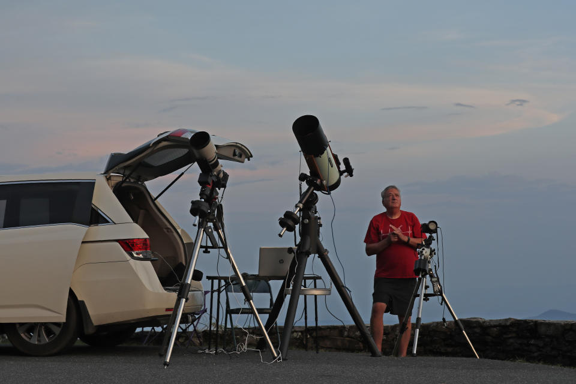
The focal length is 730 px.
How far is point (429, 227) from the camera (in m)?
8.81
